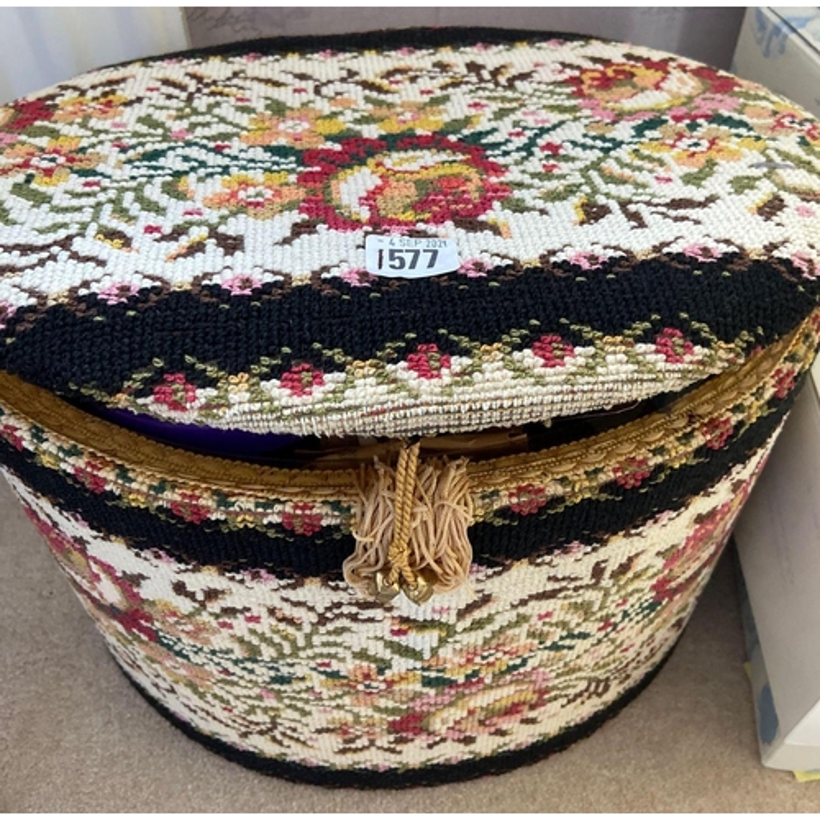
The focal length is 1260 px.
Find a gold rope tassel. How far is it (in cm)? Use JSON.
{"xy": [412, 528], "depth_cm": 61.1}
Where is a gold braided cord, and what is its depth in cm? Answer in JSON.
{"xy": [404, 517], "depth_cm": 60.7}
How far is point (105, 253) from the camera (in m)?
0.63
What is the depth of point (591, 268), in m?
0.62
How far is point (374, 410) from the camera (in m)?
0.57
